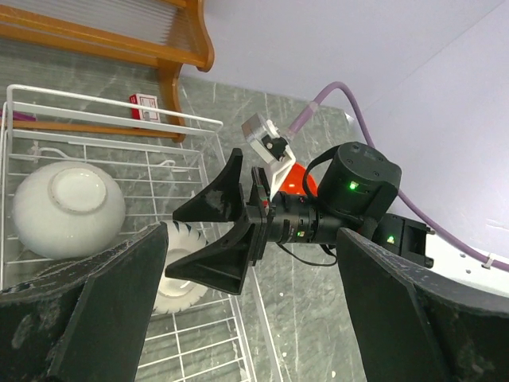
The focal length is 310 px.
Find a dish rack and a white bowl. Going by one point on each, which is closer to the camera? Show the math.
Dish rack: at (196, 344), depth ≈ 43.1 cm
White bowl: at (67, 204), depth ≈ 31.8 cm
Compare the depths: 31.8 < 43.1
Answer: white bowl
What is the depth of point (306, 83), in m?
0.816
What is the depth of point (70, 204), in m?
0.319
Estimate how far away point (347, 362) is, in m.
0.558
